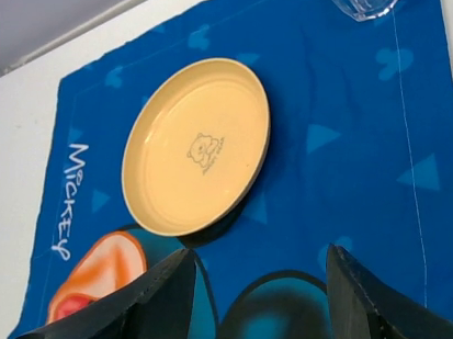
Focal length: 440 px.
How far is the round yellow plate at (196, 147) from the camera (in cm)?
45.9
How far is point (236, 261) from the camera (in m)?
0.413
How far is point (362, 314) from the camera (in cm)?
8.7
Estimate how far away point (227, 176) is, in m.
0.442
